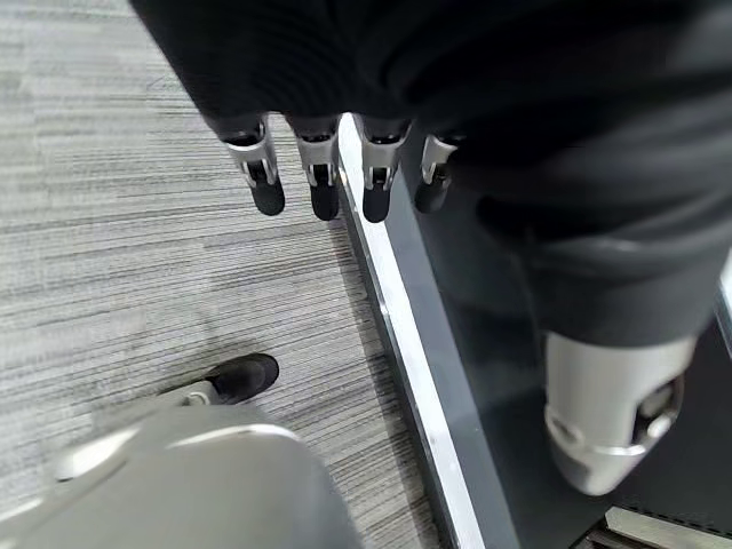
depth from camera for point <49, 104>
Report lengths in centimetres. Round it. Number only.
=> 57
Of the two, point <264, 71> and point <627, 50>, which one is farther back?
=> point <264, 71>
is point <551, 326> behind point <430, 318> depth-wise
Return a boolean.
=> false
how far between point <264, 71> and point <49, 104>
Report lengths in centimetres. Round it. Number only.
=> 75
